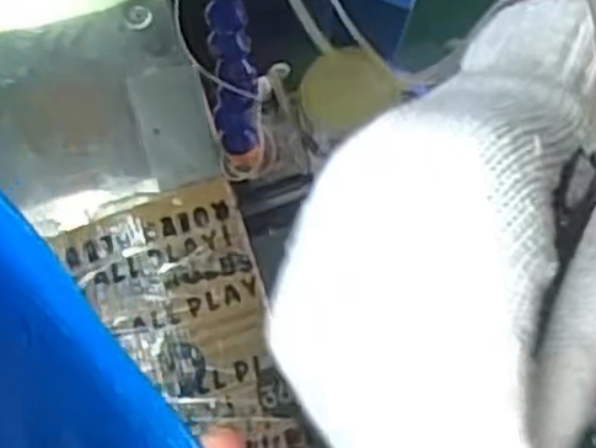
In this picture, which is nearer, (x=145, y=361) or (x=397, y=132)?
(x=397, y=132)

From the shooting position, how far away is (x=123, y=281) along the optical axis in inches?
24.03

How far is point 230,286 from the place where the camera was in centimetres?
61.0

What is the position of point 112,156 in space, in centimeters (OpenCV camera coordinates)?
(-12.9, -4.7, 63.8)

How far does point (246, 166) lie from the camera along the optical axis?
2.067ft

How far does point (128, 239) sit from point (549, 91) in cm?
42.3

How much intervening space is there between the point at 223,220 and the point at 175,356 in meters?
0.094

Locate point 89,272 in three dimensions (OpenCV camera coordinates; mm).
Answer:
(-138, 32, 611)

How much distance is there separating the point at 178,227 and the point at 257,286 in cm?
6.7

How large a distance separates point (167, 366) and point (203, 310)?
4.1cm

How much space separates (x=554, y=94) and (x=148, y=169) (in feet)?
1.421

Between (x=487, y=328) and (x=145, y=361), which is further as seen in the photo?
(x=145, y=361)

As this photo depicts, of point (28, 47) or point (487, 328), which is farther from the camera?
point (28, 47)

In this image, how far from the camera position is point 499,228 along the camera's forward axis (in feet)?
0.666

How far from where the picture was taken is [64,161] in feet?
2.077

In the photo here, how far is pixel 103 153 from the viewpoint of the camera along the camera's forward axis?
63.8cm

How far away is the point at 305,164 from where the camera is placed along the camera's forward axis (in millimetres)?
693

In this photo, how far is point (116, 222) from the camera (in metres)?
0.623

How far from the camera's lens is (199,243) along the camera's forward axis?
618 millimetres

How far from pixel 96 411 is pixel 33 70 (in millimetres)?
466

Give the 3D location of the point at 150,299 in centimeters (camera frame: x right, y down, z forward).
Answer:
(-9.6, 4.9, 60.6)
